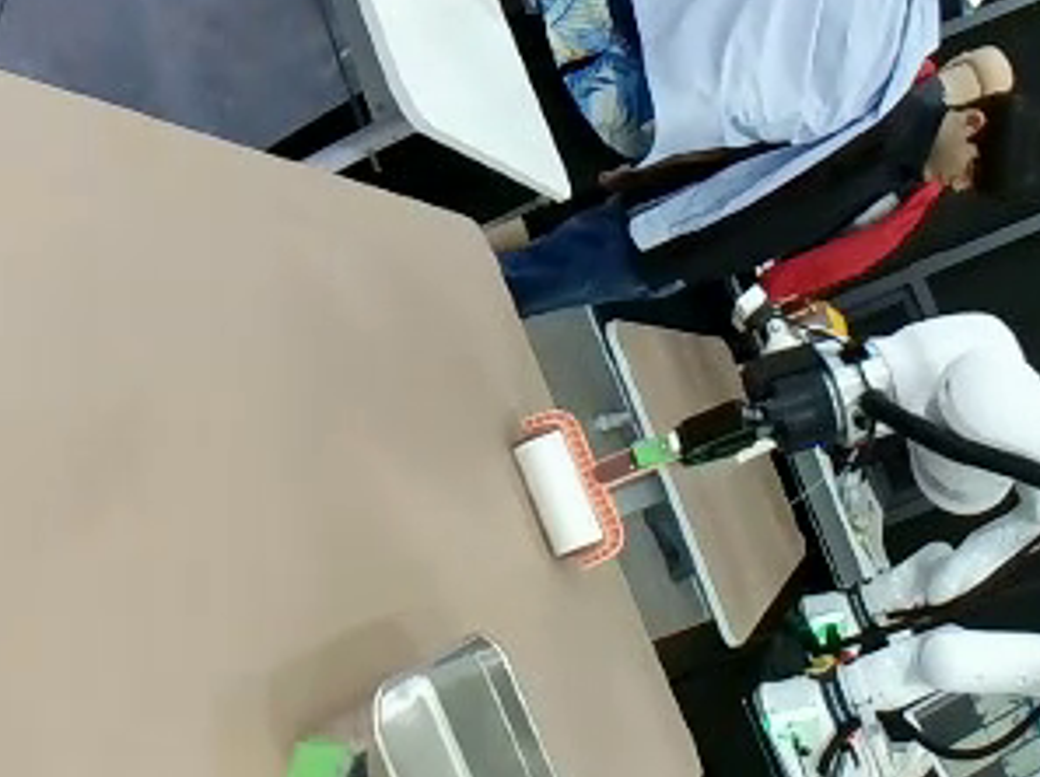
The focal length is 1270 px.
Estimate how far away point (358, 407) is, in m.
0.804
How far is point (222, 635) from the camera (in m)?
0.567
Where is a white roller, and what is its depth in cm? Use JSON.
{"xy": [548, 463], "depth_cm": 106.2}
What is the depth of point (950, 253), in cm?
433.8
